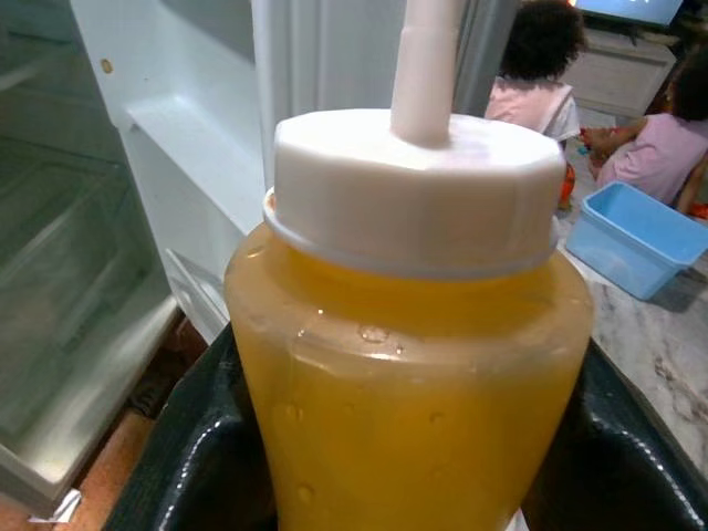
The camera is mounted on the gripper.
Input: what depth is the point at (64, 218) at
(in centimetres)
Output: Roughly 60.7 centimetres.
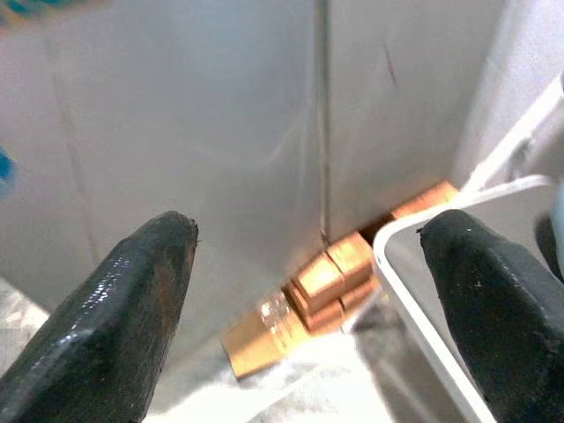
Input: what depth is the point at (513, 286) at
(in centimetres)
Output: Roughly 6.5 centimetres.
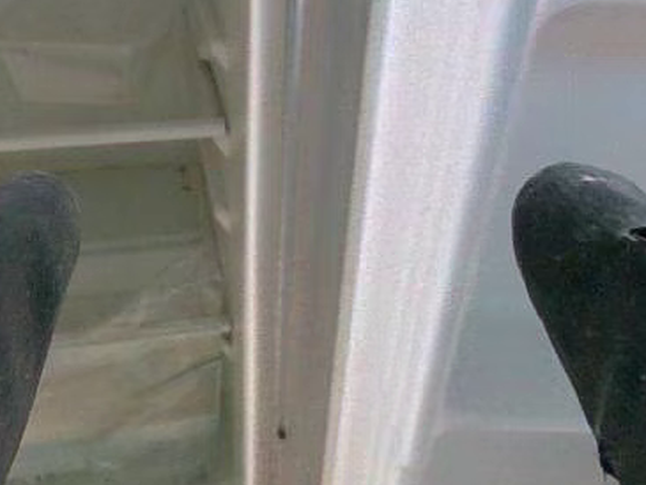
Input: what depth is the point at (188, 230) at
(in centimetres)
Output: Roughly 66.2 centimetres.
